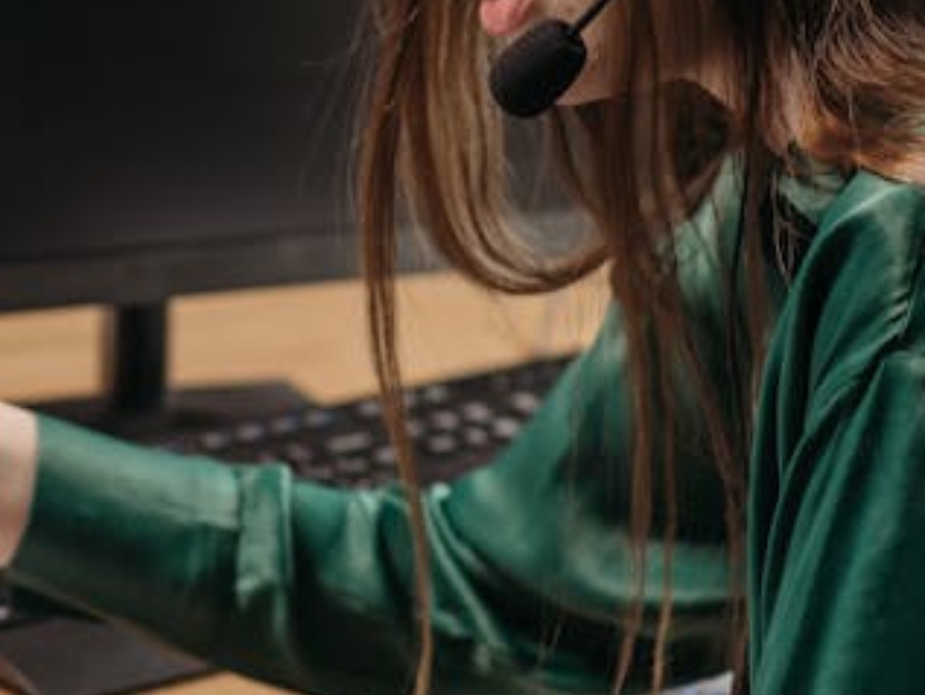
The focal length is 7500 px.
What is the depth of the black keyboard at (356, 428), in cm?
273.2
